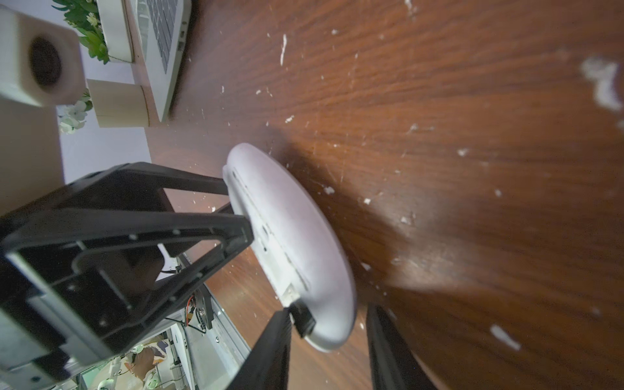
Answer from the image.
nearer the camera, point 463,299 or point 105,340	point 463,299
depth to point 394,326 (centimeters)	8
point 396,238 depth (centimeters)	9
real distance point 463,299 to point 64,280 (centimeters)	16
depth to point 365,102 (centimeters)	8
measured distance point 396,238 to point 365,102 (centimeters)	5
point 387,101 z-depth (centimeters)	8
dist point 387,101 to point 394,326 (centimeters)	8
